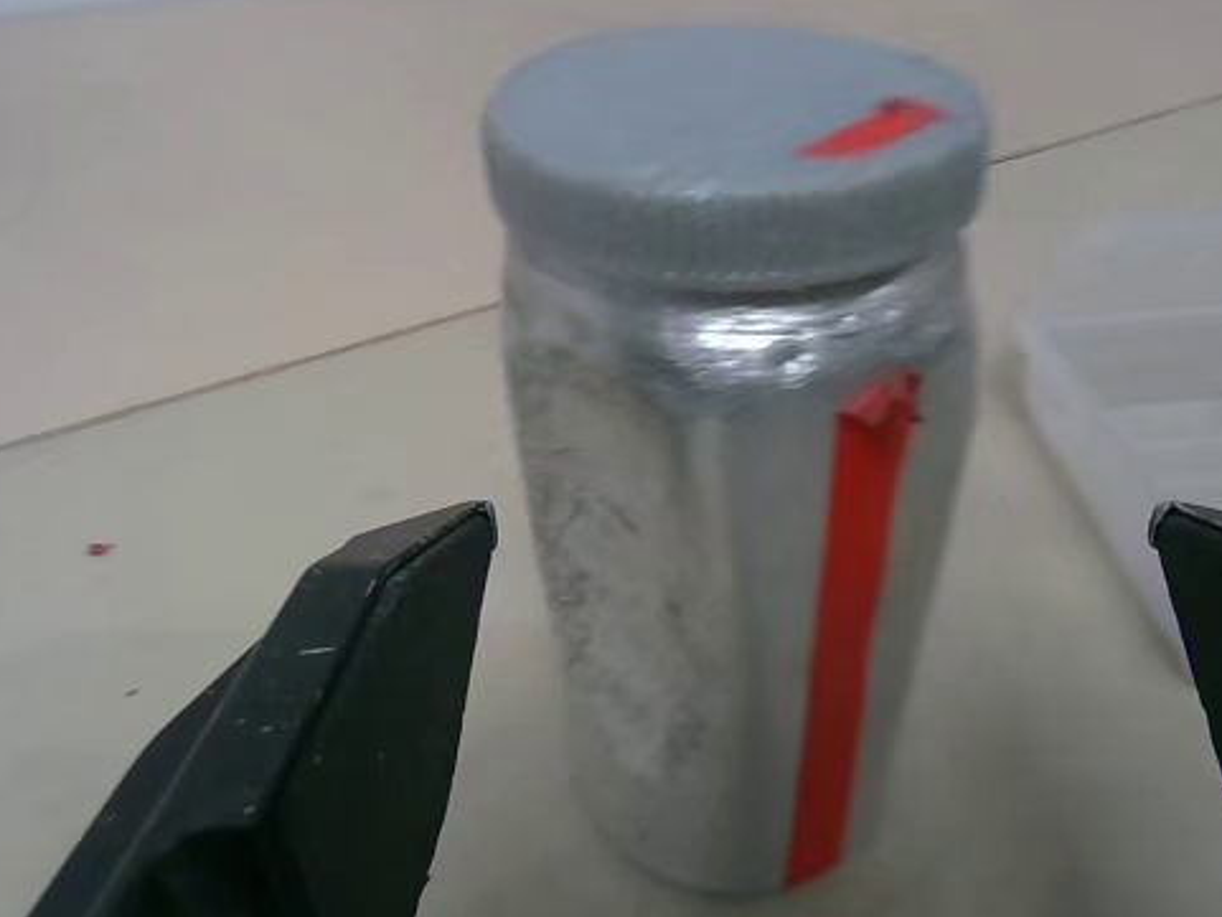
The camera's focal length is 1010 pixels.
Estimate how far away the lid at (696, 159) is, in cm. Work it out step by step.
Real size ≈ 4.8 cm
Endpoints: (483, 154), (986, 167)
Size in pixels = √((986 − 483)² + (167 − 154)²) = 503 px
Depth = focal length × real size ÷ size in pixels = 1010 × 4.8 ÷ 503 = 9.6 cm
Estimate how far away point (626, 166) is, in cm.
8.8
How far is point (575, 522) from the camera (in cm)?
11.1
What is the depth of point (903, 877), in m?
0.15
